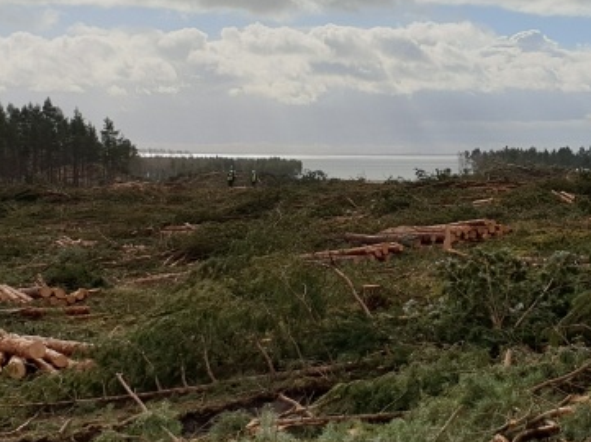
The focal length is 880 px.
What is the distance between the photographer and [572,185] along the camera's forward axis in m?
23.2

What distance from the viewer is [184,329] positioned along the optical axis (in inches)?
351

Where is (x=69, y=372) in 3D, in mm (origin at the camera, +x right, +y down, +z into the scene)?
(-2270, 1542, 9018)

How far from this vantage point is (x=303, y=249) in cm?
1565

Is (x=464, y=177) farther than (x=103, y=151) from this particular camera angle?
No

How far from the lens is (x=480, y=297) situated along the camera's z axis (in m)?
8.93

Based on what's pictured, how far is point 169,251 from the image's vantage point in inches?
761

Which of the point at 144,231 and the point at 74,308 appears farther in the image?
the point at 144,231

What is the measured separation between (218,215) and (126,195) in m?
13.5

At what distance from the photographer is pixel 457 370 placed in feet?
23.6

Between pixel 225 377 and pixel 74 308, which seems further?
pixel 74 308

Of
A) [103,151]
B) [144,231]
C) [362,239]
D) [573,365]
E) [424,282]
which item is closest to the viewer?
[573,365]

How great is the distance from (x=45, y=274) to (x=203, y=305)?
28.3ft

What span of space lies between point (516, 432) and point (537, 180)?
875 inches

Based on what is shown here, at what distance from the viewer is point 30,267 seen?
18.3 metres

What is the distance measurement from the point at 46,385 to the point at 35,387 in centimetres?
13

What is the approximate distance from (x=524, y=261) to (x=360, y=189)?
18.5 m

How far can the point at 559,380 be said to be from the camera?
608 centimetres

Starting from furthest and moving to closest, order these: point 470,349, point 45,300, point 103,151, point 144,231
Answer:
1. point 103,151
2. point 144,231
3. point 45,300
4. point 470,349

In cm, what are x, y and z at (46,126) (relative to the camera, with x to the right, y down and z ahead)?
(-1978, -741, 7265)

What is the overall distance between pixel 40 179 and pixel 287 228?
51602 millimetres

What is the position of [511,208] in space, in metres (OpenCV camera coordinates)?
(5.24, -0.28, 21.06)

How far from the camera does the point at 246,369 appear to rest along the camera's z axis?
9.14 metres
